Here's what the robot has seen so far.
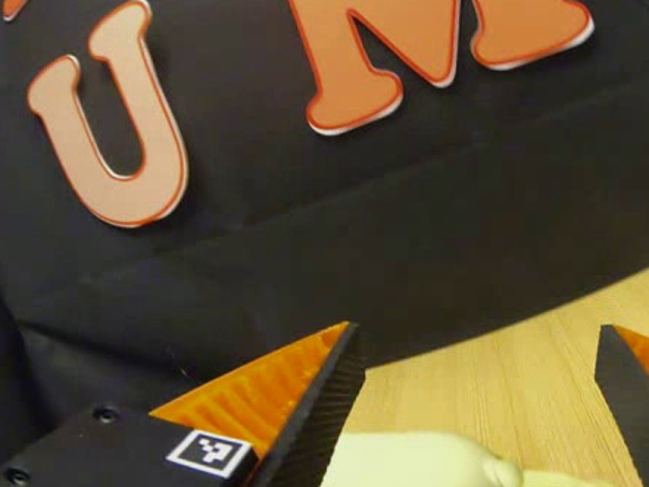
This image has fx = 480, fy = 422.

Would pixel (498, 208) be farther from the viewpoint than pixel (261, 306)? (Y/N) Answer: N
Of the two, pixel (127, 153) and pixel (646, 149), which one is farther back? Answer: pixel (127, 153)
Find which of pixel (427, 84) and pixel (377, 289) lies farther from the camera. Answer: pixel (377, 289)
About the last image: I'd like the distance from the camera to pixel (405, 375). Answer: 28.2 inches
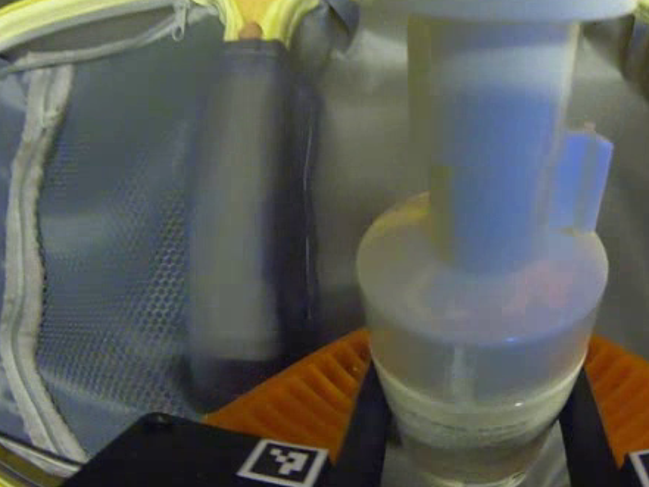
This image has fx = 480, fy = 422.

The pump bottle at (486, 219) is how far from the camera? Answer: 2.8 inches
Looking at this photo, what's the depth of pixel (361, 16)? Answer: 8.9 inches
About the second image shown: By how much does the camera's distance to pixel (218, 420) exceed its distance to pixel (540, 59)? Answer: 2.0 inches
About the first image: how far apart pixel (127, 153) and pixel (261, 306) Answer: 12.9 inches
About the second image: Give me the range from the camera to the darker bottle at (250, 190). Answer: 6.5 inches
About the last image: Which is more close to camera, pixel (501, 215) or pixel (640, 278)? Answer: pixel (501, 215)
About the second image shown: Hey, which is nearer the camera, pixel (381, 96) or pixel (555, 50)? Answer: pixel (555, 50)
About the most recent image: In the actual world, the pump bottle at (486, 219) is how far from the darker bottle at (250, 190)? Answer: 4.3 inches
